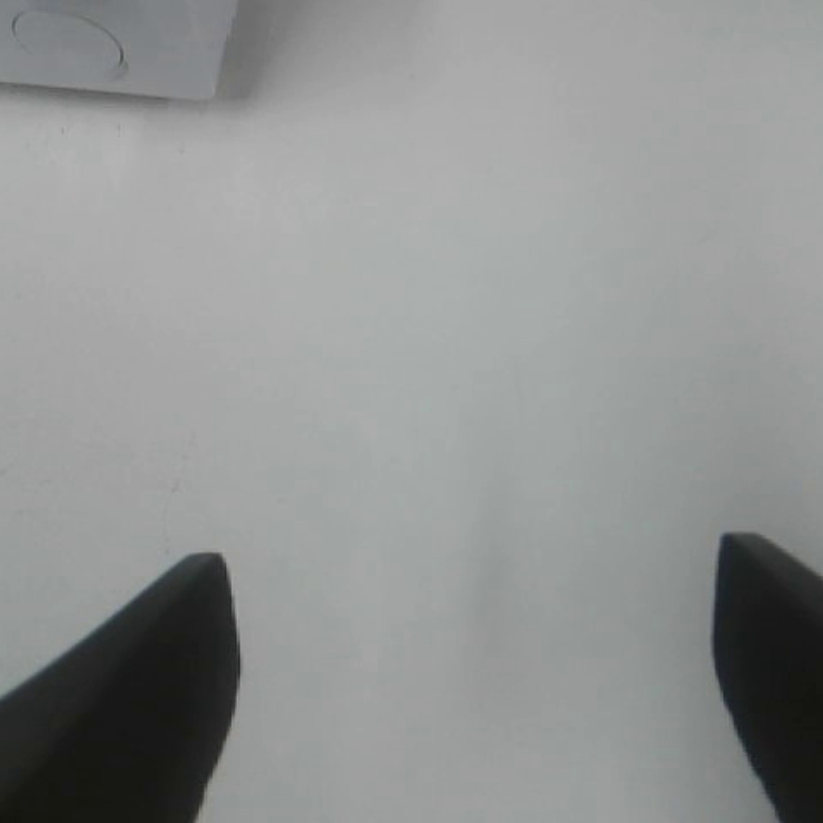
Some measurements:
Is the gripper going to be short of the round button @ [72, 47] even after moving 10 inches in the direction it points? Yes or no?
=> No.
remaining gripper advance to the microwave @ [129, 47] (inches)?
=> 8.5 inches.
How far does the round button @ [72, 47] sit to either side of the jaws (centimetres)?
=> Left 12.8 centimetres.
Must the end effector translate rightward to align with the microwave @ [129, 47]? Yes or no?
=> No.
